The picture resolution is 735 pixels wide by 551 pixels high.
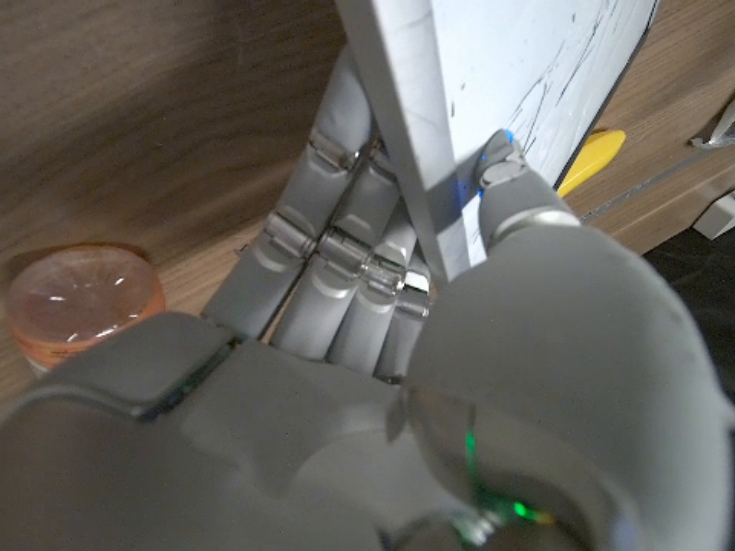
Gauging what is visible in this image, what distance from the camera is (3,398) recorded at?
0.25 meters

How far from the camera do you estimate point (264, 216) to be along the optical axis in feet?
0.79

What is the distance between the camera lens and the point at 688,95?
38.7 centimetres

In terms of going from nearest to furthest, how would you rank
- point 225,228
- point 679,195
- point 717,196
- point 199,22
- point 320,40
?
point 199,22 < point 320,40 < point 225,228 < point 679,195 < point 717,196

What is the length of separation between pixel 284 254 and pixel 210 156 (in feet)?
0.43

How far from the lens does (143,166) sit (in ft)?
0.60

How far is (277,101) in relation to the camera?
0.19 meters

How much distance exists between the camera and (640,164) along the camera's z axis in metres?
0.45

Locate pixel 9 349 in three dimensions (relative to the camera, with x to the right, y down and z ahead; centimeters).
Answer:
(-23.2, 4.5, 22.0)

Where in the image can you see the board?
(532, 61)

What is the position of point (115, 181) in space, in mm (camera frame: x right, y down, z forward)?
(-134, -46, 183)

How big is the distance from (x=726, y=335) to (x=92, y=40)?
3.024ft

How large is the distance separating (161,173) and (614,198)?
55.6 cm

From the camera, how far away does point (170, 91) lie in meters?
0.17

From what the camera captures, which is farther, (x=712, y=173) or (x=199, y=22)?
(x=712, y=173)

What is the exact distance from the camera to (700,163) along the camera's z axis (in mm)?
540

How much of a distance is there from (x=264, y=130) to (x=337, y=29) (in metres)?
0.06

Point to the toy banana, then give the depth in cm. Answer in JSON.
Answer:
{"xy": [593, 158], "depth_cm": 33.1}

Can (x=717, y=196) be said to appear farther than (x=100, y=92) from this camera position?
Yes

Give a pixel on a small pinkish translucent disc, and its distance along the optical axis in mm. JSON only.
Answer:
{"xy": [86, 299], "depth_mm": 182}
